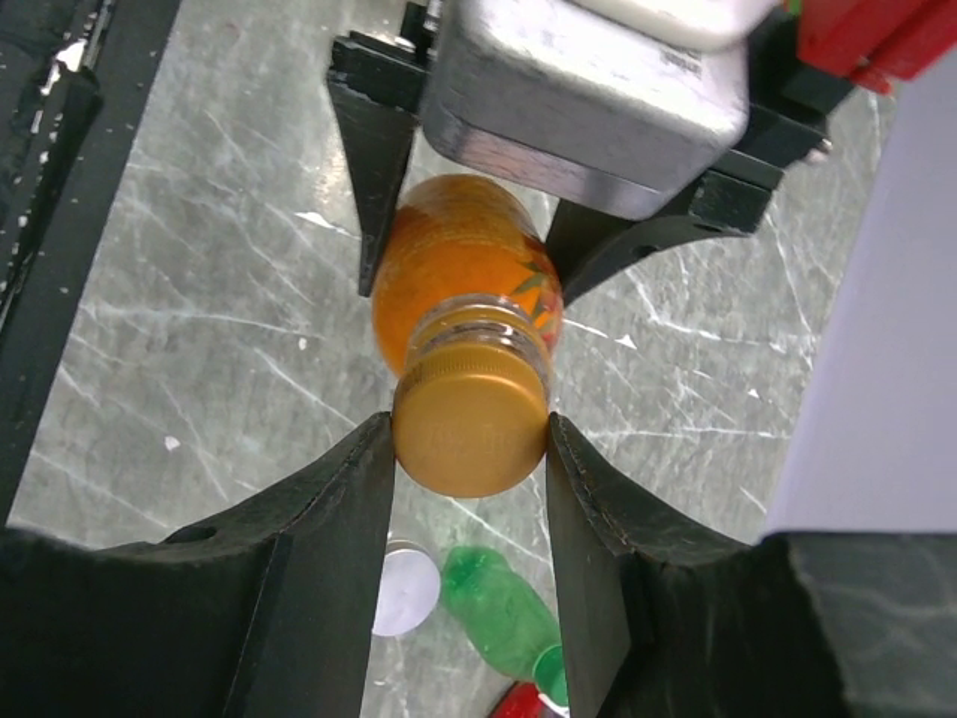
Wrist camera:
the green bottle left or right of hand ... Right.
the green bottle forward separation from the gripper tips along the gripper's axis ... 3.5 centimetres.
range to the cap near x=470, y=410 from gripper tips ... 1.2 centimetres.
